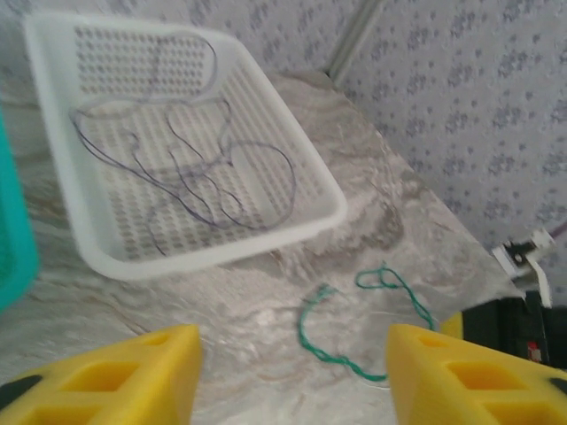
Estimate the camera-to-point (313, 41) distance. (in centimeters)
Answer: 73.8 cm.
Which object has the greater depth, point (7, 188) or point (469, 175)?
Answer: Point (469, 175).
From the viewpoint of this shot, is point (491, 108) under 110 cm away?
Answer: Yes.
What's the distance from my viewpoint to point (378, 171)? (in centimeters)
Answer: 64.0 cm.
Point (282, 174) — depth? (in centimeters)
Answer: 44.7 cm.
